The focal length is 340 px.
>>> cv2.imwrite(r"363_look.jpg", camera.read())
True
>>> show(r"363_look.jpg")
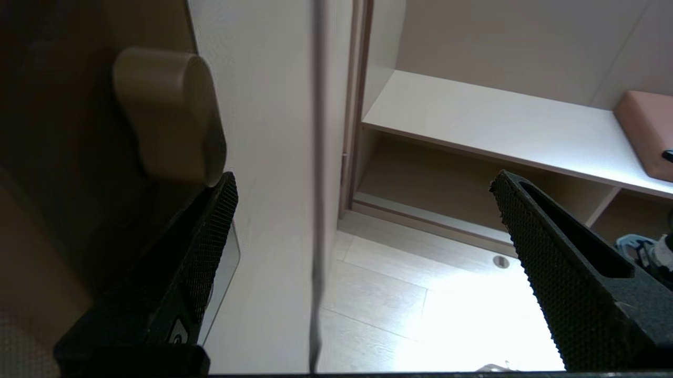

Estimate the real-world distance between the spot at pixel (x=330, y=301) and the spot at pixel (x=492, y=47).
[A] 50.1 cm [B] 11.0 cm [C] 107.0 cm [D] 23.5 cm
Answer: C
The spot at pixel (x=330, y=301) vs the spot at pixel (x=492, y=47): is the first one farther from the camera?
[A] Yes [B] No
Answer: B
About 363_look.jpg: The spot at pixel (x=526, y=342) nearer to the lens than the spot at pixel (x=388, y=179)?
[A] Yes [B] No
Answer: A
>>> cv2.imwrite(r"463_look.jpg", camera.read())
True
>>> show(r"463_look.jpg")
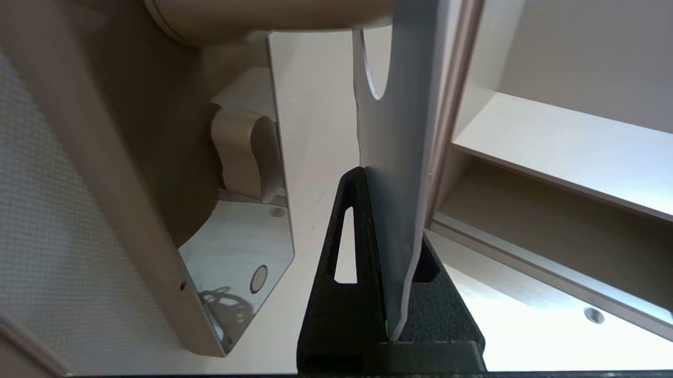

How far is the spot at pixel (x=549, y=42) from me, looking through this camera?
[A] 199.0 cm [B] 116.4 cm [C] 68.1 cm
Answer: B
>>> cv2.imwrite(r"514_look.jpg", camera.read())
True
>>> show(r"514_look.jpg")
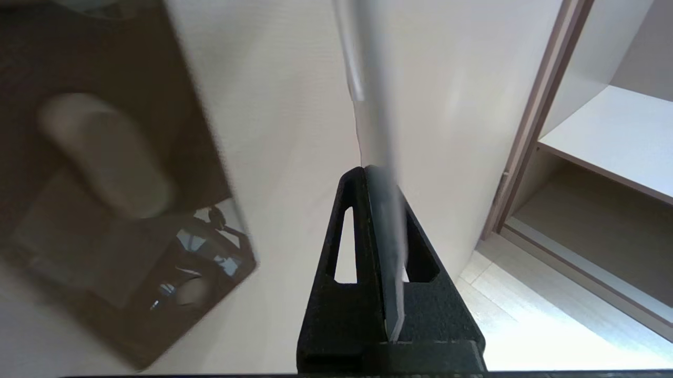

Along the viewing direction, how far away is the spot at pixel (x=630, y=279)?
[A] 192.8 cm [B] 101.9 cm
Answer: B
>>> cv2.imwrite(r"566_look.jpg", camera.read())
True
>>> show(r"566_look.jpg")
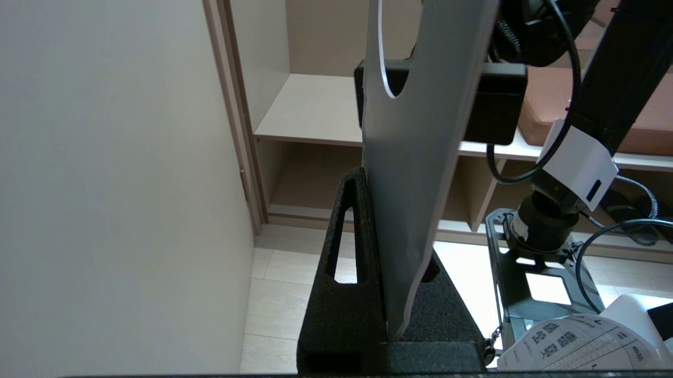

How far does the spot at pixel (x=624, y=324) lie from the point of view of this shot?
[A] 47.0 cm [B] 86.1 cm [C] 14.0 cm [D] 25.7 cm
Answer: D
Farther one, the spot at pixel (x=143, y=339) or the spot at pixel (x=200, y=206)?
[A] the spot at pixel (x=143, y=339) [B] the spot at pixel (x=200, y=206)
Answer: B
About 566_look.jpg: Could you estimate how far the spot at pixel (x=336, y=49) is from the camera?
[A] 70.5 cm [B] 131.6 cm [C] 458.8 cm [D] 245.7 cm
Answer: B
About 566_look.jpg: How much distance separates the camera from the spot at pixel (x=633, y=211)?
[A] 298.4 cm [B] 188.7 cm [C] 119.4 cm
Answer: C
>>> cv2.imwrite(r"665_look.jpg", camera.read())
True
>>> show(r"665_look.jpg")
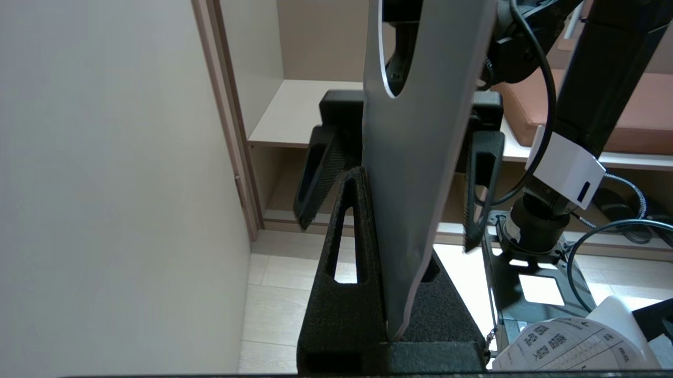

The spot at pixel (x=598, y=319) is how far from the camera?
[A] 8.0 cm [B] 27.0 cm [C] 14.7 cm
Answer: B
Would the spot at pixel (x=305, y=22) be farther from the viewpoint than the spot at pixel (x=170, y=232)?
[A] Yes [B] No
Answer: A
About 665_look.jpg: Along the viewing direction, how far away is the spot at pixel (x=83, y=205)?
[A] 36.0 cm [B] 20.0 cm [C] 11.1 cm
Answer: A
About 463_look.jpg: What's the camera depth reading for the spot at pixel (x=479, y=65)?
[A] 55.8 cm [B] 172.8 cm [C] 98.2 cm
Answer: C
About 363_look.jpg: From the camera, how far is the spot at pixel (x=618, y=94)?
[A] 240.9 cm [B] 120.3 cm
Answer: B
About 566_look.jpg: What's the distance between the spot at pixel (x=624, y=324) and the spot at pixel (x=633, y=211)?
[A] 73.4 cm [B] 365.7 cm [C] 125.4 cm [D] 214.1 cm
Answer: C
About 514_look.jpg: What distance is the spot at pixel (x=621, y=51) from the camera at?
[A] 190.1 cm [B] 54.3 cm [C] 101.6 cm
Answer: C
